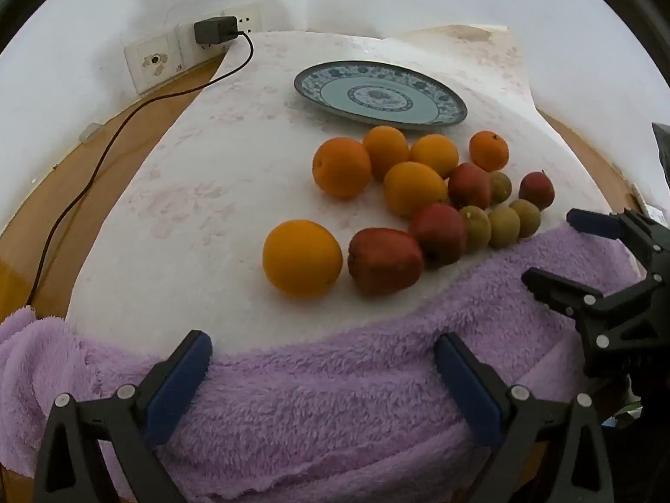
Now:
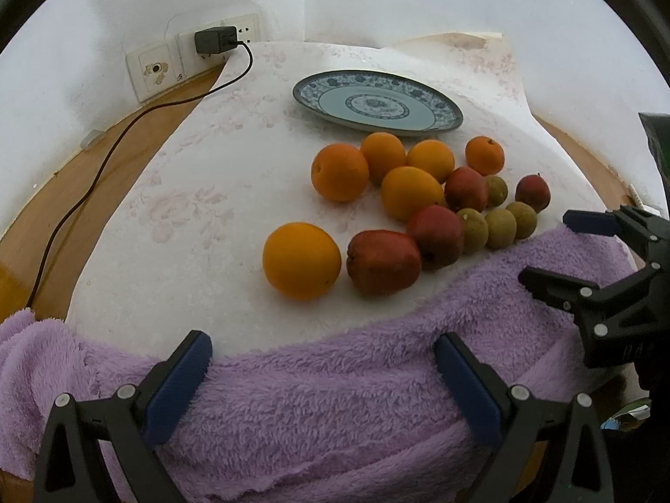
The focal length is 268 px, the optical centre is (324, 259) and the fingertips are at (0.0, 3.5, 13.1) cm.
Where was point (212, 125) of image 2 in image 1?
[212, 117]
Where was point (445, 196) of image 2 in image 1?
[448, 192]
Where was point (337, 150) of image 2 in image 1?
[339, 145]
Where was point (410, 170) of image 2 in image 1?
[413, 166]
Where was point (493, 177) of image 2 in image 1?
[498, 174]
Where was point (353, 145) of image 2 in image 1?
[356, 138]
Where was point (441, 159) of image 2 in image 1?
[445, 155]
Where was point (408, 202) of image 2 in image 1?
[410, 199]
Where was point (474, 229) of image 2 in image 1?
[477, 228]
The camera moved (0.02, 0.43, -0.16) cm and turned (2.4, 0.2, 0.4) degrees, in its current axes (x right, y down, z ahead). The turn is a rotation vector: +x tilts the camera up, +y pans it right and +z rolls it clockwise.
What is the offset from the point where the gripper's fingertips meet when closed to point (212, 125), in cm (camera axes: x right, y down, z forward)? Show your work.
In image 1: (212, 117)
Lens distortion: too large to triangulate
Estimated depth ≈ 22.7 cm
Right of the camera ≈ -11.3 cm
Down from the camera ≈ -13.4 cm
From the fingertips = (right, down, depth) - fingertips = (-11.3, -13.4, 22.7) - (0.0, 3.5, 13.1) = (-11.3, -16.9, 9.6) cm
Would closing now pinch that exact spot? no
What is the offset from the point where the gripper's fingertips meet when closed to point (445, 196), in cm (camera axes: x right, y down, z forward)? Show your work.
In image 1: (448, 192)
Lens distortion: too large to triangulate
Estimated depth ≈ 15.3 cm
Right of the camera ≈ 7.6 cm
Down from the camera ≈ -4.0 cm
From the fingertips = (right, down, depth) - fingertips = (7.6, -4.0, 15.3) - (0.0, 3.5, 13.1) = (7.6, -7.5, 2.2) cm
Would closing now pinch that exact spot? no
